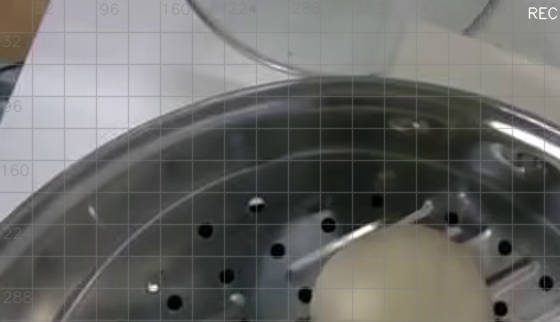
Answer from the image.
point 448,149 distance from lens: 21 cm
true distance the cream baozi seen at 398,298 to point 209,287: 8 cm
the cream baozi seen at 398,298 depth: 21 cm
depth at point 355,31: 41 cm
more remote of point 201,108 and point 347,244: point 347,244
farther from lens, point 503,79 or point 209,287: point 209,287
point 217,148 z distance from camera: 20 cm
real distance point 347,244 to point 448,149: 6 cm
